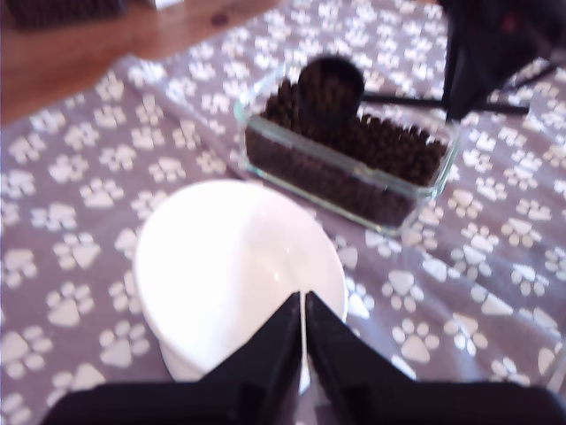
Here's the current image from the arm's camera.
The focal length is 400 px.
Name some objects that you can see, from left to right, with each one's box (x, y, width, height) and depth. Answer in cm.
white bowl: [134, 181, 213, 200]; 25.9 cm
rectangular glass container: [234, 64, 225, 172]; 32.5 cm

